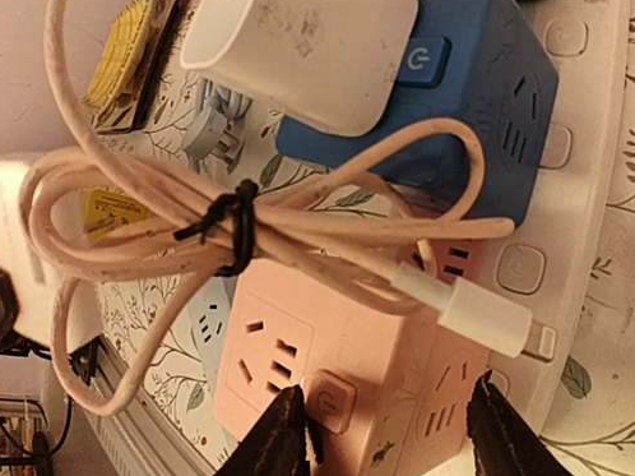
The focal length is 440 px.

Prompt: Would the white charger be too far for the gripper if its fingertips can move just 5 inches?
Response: No

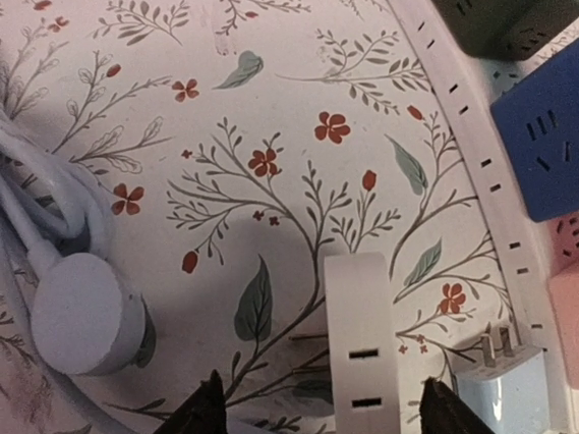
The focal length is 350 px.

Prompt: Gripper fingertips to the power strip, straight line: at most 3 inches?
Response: No

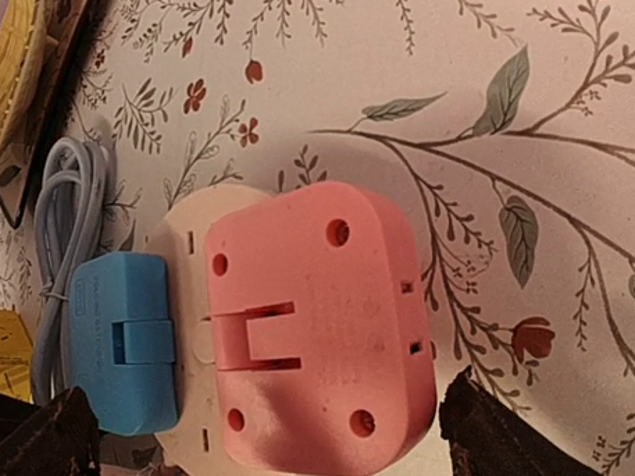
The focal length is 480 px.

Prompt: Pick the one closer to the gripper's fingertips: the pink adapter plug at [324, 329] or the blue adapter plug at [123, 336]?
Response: The pink adapter plug

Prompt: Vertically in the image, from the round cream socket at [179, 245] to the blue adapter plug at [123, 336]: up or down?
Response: Down

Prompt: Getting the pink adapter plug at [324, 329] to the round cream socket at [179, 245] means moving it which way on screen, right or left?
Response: Left

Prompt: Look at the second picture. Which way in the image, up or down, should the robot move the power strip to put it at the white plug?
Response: Down

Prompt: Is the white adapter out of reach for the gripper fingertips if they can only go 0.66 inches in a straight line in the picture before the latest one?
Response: Yes

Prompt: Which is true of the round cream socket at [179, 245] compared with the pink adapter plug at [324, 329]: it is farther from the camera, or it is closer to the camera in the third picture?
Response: Farther

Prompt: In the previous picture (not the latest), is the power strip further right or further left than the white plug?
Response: Right

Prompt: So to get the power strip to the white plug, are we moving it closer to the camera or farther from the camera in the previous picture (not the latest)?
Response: Closer

